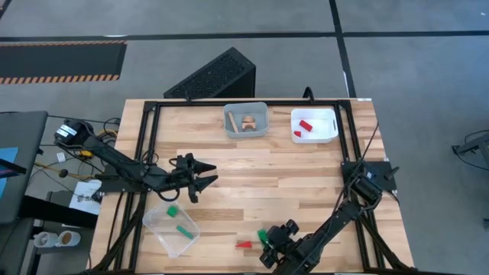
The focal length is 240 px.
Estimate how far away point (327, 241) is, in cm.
67.2
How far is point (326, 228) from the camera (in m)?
0.67
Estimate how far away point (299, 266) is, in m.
0.72
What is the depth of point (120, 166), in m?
0.75
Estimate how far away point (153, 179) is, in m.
0.71
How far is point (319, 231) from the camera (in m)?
0.68
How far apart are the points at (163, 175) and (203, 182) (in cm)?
13.3
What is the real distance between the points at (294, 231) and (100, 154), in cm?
68.8
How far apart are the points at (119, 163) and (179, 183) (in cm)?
19.0
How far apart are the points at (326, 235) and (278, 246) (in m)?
0.20
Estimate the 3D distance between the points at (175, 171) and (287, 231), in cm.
45.1
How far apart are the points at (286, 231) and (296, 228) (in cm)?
4.2
